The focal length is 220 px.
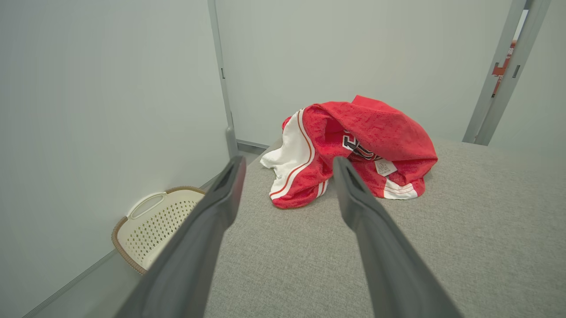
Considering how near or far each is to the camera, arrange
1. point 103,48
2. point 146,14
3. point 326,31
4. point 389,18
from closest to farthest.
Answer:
point 103,48 < point 146,14 < point 389,18 < point 326,31

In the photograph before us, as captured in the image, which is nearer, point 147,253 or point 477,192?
point 477,192

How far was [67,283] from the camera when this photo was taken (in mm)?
477

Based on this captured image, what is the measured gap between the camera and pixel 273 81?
88.1 cm

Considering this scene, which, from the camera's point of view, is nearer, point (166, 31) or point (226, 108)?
point (166, 31)

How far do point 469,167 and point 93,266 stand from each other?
849 mm

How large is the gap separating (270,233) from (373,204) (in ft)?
0.68

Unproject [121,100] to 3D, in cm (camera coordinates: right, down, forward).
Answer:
(-37.5, -12.3, 49.2)

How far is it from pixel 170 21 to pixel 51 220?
0.53m

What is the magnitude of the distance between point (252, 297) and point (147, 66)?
56.5 centimetres

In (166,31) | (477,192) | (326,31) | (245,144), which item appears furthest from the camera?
(245,144)

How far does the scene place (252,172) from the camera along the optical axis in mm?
381

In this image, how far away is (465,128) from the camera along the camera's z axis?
674 millimetres

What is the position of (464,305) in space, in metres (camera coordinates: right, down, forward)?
(0.164, 0.138, 0.184)

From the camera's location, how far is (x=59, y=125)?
1.329 ft

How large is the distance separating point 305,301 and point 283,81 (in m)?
0.79

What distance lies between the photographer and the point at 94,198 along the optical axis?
1.618 feet

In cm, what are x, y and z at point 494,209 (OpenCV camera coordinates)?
(27.2, 7.3, 26.6)

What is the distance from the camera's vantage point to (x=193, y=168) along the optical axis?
2.381ft

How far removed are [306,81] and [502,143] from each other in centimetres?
67.2

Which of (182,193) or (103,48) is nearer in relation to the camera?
(103,48)

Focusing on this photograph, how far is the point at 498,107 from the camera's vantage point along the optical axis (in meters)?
0.62

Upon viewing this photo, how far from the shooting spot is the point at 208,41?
25.94 inches
